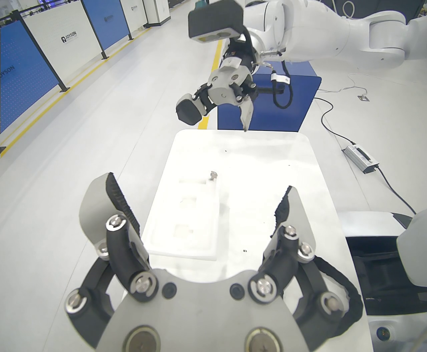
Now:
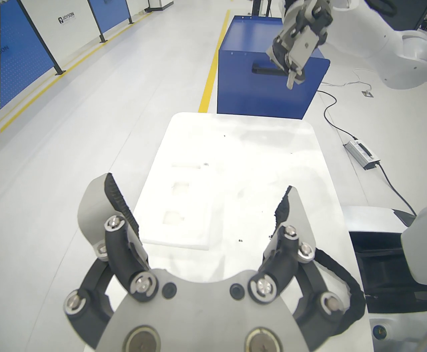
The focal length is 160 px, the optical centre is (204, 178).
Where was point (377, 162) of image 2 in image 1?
[376, 165]
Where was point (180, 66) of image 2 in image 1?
[180, 80]
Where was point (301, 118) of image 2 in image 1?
[296, 130]
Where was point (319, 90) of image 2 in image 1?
[315, 97]
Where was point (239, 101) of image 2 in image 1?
[238, 117]
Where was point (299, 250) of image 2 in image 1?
on the gripper
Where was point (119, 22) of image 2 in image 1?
[119, 39]
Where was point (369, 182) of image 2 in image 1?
[369, 186]
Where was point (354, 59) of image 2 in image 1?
[348, 65]
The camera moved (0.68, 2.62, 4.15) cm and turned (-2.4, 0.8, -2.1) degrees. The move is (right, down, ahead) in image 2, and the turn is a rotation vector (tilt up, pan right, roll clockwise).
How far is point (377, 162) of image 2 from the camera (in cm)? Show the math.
Same point in image 1: (376, 165)
Lens distortion: too large to triangulate
Estimated depth ~ 119.3 cm
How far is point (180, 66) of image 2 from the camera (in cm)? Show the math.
Same point in image 1: (180, 80)
Lens distortion: small
Without the rotation = (180, 80) rotated by (2.4, -0.8, 2.1) degrees = (181, 69)
Shift in y = 69 - 66 = 3 px, too small to triangulate
Estimated depth ~ 228.8 cm
